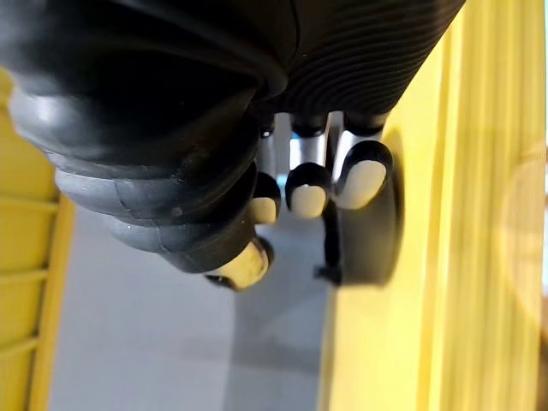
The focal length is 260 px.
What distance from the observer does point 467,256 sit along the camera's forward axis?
0.674 feet

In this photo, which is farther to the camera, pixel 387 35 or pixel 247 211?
pixel 247 211

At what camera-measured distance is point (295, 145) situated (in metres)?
0.139

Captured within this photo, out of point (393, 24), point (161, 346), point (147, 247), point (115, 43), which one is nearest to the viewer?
point (115, 43)

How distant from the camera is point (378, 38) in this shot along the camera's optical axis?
0.067 m

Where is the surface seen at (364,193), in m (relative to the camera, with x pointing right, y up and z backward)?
(0.050, 0.012, -0.134)

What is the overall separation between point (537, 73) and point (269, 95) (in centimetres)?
27.5

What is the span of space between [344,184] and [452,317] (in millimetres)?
160

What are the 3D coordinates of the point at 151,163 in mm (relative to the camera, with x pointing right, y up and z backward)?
(-28, 13, -61)

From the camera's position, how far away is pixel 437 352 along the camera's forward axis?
0.207 m

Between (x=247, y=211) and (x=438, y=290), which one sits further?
(x=438, y=290)

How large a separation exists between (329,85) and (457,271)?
0.659 feet

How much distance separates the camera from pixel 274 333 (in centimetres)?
74.3

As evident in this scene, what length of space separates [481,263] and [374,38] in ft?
0.709

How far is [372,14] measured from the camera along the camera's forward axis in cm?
6.4

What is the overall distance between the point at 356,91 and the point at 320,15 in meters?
0.029

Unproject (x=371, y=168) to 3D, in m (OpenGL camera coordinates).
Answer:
(0.050, 0.023, -0.125)

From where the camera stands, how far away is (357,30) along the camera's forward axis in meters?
0.064

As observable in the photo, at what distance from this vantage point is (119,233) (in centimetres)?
8.7

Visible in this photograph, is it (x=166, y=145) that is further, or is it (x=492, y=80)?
(x=492, y=80)

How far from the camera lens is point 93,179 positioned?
70 mm

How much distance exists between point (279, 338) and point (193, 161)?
2.536 ft

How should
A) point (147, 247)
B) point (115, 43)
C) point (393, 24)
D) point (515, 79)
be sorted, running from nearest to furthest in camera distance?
point (115, 43), point (393, 24), point (147, 247), point (515, 79)
